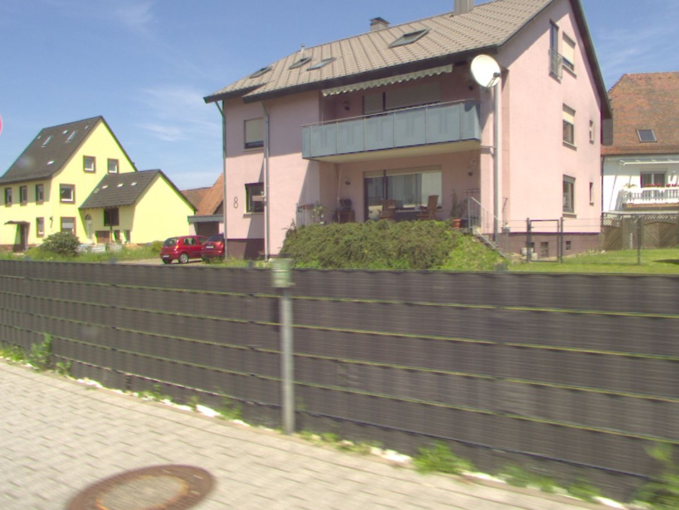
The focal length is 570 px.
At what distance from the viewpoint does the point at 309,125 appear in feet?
69.4

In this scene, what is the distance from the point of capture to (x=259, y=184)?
2651cm

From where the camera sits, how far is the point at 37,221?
53245 mm

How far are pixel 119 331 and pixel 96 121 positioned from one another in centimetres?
5411

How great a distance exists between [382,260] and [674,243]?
71.7 ft

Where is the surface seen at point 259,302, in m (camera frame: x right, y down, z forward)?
(-0.61, 0.35, 4.41)

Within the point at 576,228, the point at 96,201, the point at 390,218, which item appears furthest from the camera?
the point at 96,201

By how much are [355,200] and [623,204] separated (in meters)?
24.7

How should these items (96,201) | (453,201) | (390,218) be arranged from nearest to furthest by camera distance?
(453,201)
(390,218)
(96,201)

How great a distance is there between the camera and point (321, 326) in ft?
13.2

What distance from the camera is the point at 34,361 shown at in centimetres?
680

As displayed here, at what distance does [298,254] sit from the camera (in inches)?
744

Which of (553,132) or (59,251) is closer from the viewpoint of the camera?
(553,132)

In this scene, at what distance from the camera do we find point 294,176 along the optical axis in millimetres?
22770

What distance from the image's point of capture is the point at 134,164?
5735 cm

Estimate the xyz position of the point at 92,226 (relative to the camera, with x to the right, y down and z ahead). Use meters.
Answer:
(-22.36, -2.53, 53.31)

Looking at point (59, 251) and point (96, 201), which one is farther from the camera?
point (96, 201)

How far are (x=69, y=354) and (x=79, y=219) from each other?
168 ft

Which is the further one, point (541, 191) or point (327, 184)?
point (327, 184)

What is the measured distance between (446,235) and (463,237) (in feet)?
2.25

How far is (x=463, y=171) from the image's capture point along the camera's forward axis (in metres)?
19.3

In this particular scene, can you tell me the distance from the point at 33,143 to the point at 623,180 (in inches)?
2179

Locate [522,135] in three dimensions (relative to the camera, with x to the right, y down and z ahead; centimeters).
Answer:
(635, -397, 1918)
